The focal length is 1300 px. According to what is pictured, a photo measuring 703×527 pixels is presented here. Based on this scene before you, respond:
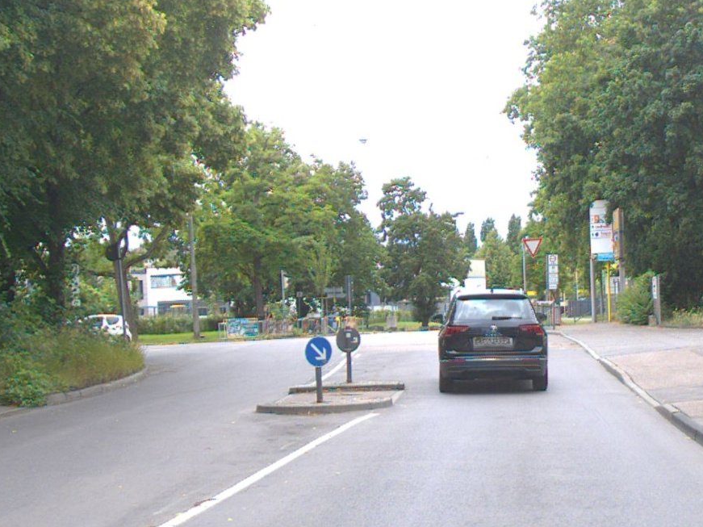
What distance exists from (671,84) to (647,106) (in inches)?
45.9

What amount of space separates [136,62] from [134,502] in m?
13.6

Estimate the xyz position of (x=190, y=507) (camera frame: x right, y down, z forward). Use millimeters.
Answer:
(-1269, 1849, 10514)

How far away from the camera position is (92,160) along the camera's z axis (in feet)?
116

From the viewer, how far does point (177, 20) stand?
25.4 metres

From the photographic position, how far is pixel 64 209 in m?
32.8

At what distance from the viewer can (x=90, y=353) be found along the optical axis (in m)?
26.9

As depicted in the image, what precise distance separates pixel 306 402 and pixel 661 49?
26.6m

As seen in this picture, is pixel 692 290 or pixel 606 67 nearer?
pixel 692 290

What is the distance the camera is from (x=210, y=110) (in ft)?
109

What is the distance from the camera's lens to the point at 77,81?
2711 cm

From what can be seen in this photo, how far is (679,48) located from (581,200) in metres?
18.8

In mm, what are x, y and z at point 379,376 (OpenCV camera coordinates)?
(564, 2143, 25892)

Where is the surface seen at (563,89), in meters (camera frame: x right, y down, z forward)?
(9.81, -7.66, 59.85)

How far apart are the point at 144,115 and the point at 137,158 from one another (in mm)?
6434

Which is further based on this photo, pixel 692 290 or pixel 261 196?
pixel 261 196

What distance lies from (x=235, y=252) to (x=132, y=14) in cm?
5115

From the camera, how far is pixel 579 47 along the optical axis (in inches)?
2391

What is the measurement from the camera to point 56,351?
2662cm

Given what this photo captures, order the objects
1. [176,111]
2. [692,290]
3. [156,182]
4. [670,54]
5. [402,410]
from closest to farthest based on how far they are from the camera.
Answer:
[402,410] < [176,111] < [156,182] < [670,54] < [692,290]

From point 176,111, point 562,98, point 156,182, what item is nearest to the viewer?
point 176,111

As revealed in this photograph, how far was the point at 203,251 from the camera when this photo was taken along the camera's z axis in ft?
244

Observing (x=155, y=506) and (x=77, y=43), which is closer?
(x=155, y=506)
